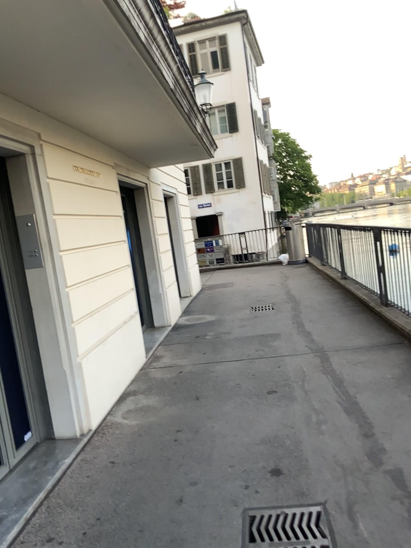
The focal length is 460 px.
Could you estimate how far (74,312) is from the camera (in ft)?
11.6

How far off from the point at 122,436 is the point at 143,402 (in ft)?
2.05

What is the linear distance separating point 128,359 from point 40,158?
7.34 feet

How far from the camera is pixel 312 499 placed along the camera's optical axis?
2.34 m

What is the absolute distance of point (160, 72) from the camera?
2.87 m

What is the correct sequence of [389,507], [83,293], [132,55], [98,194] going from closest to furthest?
[389,507], [132,55], [83,293], [98,194]

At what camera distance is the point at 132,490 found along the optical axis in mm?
2605

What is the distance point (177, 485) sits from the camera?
260cm

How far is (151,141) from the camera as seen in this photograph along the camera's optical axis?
16.2 ft

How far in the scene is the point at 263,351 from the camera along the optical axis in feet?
16.4

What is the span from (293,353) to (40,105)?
3.27 metres

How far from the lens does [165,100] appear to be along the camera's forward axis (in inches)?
133

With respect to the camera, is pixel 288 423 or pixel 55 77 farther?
pixel 288 423

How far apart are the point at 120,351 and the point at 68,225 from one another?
56.4 inches

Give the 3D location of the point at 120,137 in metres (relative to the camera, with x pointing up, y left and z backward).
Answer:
(1.33, 0.85, -4.49)

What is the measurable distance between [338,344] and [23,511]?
132 inches

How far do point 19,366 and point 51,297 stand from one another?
0.53 m

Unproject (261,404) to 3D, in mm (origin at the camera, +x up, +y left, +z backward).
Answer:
(-1034, -429, -3564)

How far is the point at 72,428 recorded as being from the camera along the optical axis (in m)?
3.41

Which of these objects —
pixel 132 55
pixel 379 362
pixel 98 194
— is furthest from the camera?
pixel 98 194

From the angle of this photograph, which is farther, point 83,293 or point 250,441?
point 83,293

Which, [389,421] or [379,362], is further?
[379,362]

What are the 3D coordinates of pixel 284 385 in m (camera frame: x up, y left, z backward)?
(-0.96, -0.67, -3.89)
